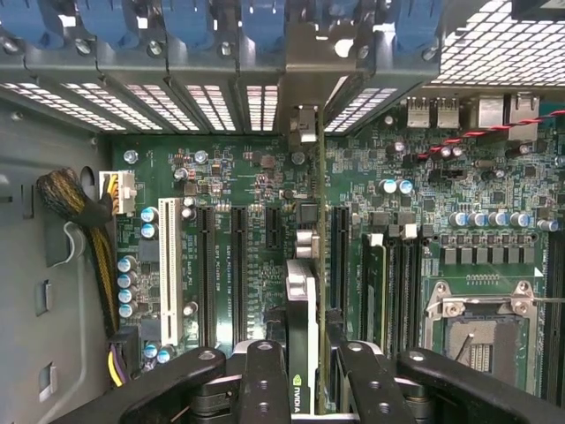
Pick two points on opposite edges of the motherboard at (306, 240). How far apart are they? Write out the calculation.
Actual span ≈ 27.6 cm
Endpoints: (116, 229), (549, 255)
Span in the image = √((549 − 116)² + (255 − 229)²) = 434 px
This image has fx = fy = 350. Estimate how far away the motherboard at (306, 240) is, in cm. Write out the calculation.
Depth = focal length × actual span / span in the image = 350 × 27.6 / 434 = 22.3 cm
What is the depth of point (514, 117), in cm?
18.9
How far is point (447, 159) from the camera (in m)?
0.214
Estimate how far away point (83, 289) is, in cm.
18.5
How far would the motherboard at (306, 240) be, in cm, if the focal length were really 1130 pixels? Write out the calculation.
Depth = focal length × actual span / span in the image = 1130 × 27.6 / 434 = 71.9 cm
